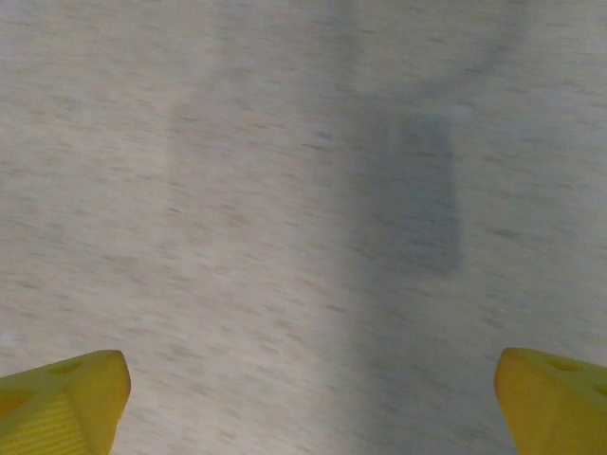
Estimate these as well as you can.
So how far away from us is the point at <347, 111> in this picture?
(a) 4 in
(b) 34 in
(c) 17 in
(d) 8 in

(d) 8 in

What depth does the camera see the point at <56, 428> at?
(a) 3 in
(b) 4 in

(a) 3 in

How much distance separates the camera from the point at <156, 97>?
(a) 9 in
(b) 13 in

(a) 9 in

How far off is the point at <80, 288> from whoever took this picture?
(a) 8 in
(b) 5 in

(a) 8 in

